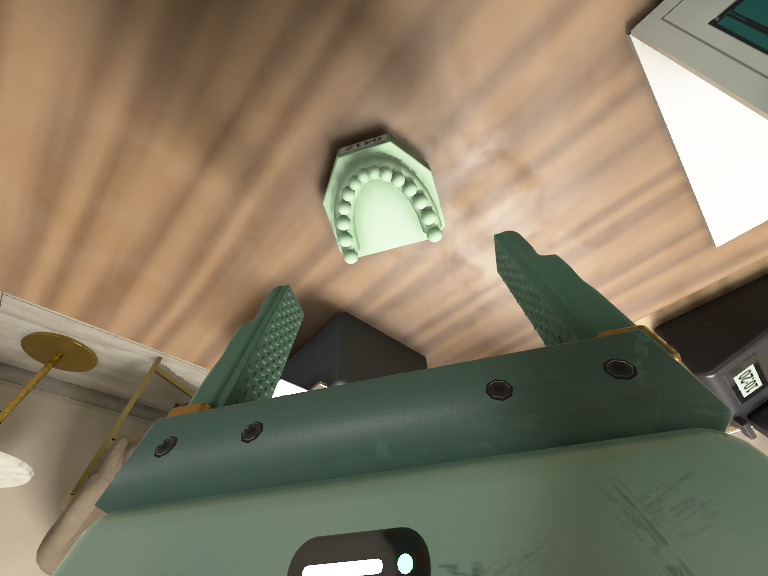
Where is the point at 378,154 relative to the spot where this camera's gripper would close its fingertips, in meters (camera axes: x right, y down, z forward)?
(-0.007, -0.071, 0.022)

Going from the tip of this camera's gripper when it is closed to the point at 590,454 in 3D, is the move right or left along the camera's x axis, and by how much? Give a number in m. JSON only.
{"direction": "right", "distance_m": 0.026}

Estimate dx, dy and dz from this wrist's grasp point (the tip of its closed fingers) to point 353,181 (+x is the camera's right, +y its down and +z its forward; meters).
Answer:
(-0.021, -0.054, 0.017)

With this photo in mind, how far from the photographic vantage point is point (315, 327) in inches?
11.43

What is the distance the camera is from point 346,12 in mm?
147

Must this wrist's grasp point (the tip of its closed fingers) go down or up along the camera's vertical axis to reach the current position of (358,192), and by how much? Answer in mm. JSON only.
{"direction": "up", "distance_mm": 52}

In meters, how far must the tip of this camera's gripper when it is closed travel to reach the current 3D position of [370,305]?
0.124

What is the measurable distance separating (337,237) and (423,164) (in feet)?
0.239

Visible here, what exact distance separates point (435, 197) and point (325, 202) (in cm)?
6.9

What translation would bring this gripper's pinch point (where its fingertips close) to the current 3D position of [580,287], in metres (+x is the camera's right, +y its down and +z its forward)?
(0.056, 0.005, -0.059)

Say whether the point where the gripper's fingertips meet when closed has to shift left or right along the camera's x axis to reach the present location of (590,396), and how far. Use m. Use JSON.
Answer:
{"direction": "right", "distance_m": 0.031}

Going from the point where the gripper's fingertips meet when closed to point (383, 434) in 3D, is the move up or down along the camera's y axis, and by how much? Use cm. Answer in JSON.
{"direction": "down", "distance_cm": 3.2}

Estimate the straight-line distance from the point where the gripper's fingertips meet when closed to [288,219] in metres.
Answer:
0.105

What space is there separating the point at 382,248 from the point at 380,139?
7.0 cm

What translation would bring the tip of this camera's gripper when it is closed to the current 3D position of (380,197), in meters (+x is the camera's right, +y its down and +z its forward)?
(-0.006, -0.051, 0.039)

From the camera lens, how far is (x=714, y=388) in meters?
0.327

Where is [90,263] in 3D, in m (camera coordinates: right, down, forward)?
(-0.225, -0.019, 0.235)

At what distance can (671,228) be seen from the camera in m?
0.233

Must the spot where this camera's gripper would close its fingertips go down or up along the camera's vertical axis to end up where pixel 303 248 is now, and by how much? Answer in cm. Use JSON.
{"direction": "up", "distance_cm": 2.5}

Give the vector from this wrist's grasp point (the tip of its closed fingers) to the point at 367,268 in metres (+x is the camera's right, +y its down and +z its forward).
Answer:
(-0.017, -0.010, 0.095)
